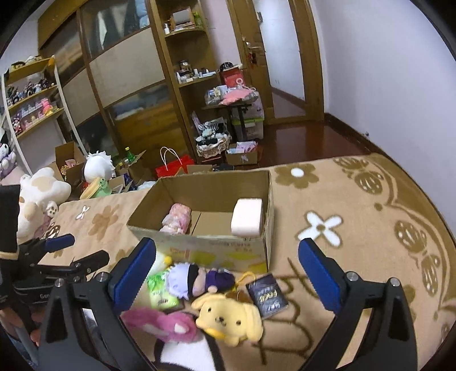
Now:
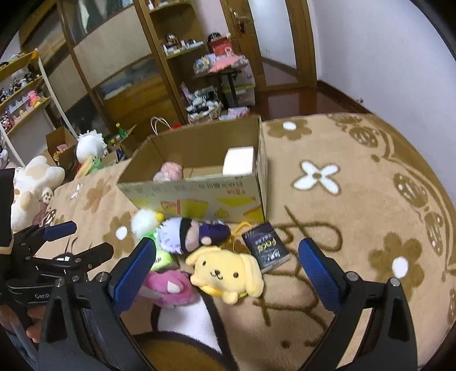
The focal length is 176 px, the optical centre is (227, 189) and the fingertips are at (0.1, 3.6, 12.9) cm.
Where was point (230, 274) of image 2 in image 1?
[233, 321]
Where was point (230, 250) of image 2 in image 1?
[234, 299]
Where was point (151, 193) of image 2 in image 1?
[161, 240]
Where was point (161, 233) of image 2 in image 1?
[169, 278]
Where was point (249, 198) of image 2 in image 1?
[255, 255]
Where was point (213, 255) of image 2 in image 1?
[218, 303]
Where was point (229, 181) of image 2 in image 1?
[238, 242]
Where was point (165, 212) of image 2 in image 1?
[173, 256]
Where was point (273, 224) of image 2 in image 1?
[276, 275]
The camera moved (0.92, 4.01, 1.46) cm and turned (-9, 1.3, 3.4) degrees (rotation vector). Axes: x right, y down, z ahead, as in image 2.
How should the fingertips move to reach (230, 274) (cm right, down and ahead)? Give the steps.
Same point in image 1: (233, 321)
Lens distortion: too large to triangulate
Estimated depth ≈ 19.2 cm
Right of the camera ≈ 0.3 cm
Down from the camera ≈ 10.0 cm
From the fingertips = (right, down, depth) - fingertips = (0.3, 10.0, 19.2) - (0.1, 3.6, 12.9) = (0.2, 6.4, 6.3) cm
Would closing now pinch that exact spot? no
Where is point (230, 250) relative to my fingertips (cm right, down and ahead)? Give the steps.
Same point in image 1: (234, 299)
Lens distortion: too large to triangulate
Estimated depth ≈ 23.2 cm
Right of the camera ≈ 0.4 cm
Down from the camera ≈ 8.4 cm
From the fingertips = (right, down, depth) - fingertips = (0.4, 8.4, 23.2) - (0.1, 3.6, 12.9) = (0.3, 4.8, 10.3) cm
Would closing now pinch that exact spot? no
